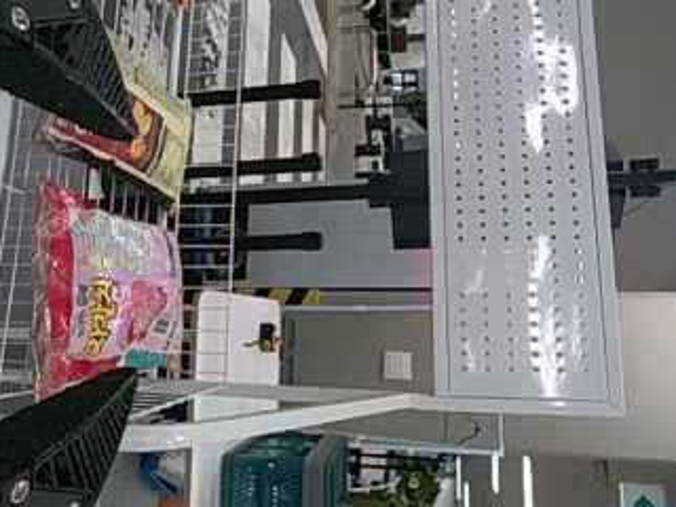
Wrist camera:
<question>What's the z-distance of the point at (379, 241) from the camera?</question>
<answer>Approximately 212.5 centimeters.</answer>
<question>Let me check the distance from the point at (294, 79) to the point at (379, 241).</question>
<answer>Approximately 341.9 centimeters.</answer>
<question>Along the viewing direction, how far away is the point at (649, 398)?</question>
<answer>Approximately 192.0 centimeters.</answer>
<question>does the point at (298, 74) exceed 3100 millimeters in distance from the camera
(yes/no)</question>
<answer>Yes.</answer>
